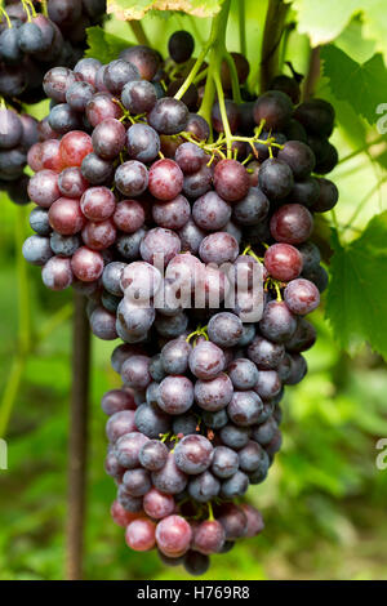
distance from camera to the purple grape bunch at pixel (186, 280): 44 cm.
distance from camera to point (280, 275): 46 cm.
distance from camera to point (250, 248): 47 cm.
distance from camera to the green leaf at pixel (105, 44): 50 cm.
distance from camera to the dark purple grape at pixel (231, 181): 44 cm.
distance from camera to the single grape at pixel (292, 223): 46 cm.
